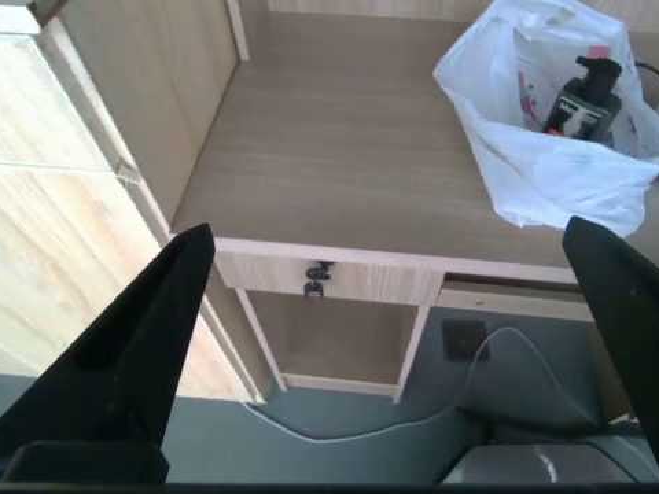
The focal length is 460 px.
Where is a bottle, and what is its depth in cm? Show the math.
Pixel: (586, 107)
Edges: (562, 89), (616, 113)
Size in the image = √((616 - 562)² + (113 - 89)²) = 59 px
Actual size ≈ 6.0 cm
Distance = focal length × actual size / size in the image = 460 × 6.0 / 59 = 46.8 cm
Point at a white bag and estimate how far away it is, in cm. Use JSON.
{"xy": [556, 179], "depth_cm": 45.0}
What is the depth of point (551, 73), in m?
0.622
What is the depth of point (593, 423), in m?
1.045
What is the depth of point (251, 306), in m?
0.713
